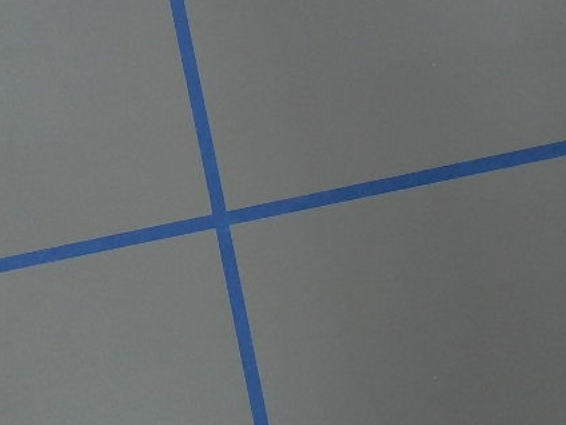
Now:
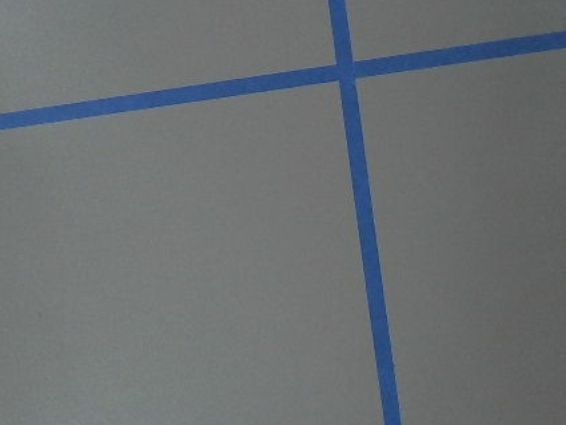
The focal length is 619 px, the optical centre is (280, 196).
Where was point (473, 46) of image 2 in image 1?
[325, 192]
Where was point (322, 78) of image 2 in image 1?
[201, 226]
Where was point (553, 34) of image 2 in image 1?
[390, 178]
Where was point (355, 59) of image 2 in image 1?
[228, 209]
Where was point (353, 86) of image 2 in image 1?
[227, 230]
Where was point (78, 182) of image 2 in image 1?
[0, 327]
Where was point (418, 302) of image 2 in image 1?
[296, 413]
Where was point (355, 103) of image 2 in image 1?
[231, 246]
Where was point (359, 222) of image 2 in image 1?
[241, 347]
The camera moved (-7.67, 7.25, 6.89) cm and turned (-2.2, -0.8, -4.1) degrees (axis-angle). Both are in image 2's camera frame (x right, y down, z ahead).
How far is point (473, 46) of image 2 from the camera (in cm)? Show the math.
In image 1: (325, 192)
Lens distortion: small
Without the rotation = (325, 192) rotated by (2.2, 0.8, 4.1) degrees = (335, 172)
Shift in x = 335 - 473 = -138 px
Pixels from centre = 335 - 280 = 55 px
Depth = (focal length * move right - pixels from centre * move ahead) / shift = (619 * (-7.67) - 55 * 6.89) / (-138) = (-4747.73 - 378.95) / (-138) = -5126.68 / (-138) = 37.1 cm
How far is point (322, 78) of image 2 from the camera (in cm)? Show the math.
In image 1: (201, 226)
Lens distortion: small
Without the rotation = (201, 226) rotated by (2.2, 0.8, 4.1) degrees = (209, 197)
Shift in y = 197 - 78 = 119 px
Pixels from centre = 197 - 196 = 1 px
Depth = (focal length * move down - pixels from centre * move ahead) / shift = (619 * 7.25 - 1 * 6.89) / 119 = (4487.75 - 6.89) / 119 = 4480.86 / 119 = 37.7 cm
